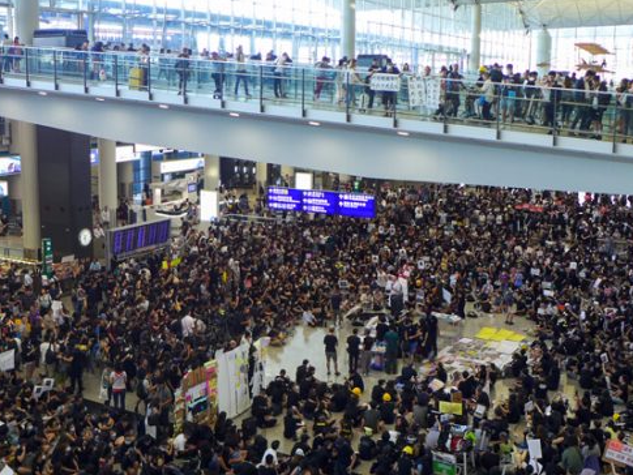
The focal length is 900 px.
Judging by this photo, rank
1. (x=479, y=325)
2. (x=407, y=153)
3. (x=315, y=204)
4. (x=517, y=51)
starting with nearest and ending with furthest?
(x=407, y=153) < (x=479, y=325) < (x=315, y=204) < (x=517, y=51)

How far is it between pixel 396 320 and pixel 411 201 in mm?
17402

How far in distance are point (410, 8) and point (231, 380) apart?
37.6 m

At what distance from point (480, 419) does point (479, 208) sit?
21.9m

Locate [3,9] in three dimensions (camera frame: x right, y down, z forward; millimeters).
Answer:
(-11530, -8382, 33094)

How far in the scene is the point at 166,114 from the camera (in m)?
21.4

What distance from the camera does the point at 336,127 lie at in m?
19.1

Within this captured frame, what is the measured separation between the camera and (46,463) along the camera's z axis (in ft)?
43.9

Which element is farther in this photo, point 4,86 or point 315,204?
point 315,204

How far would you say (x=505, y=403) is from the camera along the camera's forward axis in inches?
626

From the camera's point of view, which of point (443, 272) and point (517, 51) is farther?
point (517, 51)

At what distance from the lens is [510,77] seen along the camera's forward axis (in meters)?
17.4

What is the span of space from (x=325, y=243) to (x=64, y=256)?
27.6ft

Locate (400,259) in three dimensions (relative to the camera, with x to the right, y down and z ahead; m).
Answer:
(2.41, 0.62, 26.04)

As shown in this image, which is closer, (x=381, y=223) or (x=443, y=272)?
(x=443, y=272)

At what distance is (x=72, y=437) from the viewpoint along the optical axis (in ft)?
44.4

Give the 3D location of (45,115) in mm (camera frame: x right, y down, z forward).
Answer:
(-7007, -3149, 23184)

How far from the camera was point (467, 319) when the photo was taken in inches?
914

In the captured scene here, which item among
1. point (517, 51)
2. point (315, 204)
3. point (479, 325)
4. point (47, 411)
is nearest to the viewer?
point (47, 411)

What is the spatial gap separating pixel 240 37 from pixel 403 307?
19.9m

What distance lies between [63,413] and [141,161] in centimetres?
3154

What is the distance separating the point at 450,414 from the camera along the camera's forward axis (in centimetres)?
1483

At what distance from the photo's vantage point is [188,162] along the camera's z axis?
48.0 metres
